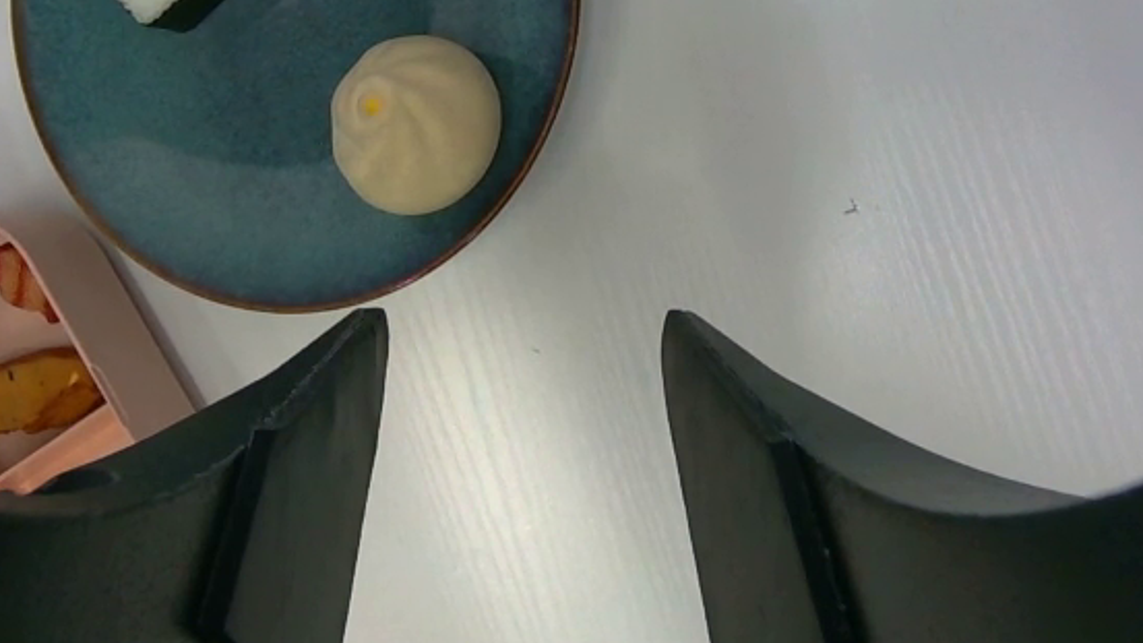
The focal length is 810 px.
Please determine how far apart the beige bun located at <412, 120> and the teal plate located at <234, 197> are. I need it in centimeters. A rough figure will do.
Around 10 centimeters, point to point.
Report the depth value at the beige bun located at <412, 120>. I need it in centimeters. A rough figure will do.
Around 25 centimeters.
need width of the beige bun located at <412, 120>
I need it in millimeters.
I'd say 54 millimeters.
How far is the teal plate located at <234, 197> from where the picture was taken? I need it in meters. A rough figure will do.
Approximately 0.30 meters.
